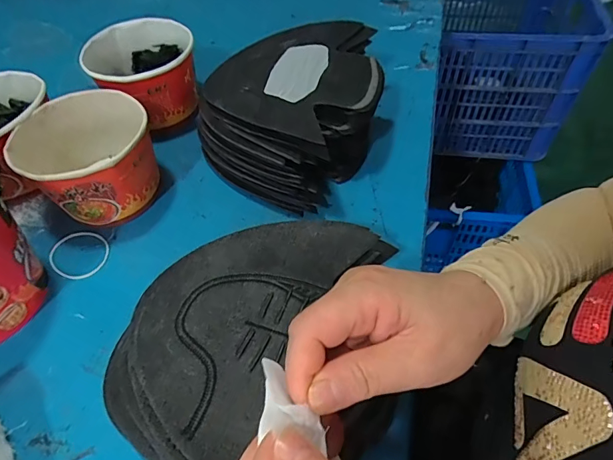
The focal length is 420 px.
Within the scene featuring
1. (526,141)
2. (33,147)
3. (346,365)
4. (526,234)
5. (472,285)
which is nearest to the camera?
(346,365)

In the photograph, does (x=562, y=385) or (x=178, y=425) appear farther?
(x=178, y=425)

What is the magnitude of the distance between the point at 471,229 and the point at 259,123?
0.748 metres

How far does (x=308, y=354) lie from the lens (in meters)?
0.191

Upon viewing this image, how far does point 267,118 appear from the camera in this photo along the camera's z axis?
365mm

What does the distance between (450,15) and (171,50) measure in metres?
0.891

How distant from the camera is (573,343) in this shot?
0.211m

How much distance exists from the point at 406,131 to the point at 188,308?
0.318 m

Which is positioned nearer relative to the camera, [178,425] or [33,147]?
[178,425]

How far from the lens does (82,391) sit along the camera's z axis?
319 millimetres

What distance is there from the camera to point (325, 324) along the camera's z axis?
0.193 meters

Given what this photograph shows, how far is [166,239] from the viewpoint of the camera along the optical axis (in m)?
0.402

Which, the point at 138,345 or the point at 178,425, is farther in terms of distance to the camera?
the point at 138,345

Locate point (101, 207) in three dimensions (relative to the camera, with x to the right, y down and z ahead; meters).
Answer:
(-0.189, -0.021, 0.385)

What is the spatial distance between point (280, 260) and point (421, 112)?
285mm

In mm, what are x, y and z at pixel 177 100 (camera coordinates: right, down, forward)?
(-145, -145, 466)

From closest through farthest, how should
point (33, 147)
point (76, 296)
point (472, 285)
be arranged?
point (472, 285) < point (76, 296) < point (33, 147)

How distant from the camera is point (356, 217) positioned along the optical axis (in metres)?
0.405

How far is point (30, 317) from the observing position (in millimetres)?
352

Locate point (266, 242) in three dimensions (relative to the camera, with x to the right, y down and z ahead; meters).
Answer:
(-0.032, 0.010, 0.331)

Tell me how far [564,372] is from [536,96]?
31.93 inches

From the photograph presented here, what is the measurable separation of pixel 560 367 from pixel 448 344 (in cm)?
6.4

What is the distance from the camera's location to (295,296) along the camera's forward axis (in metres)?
0.300
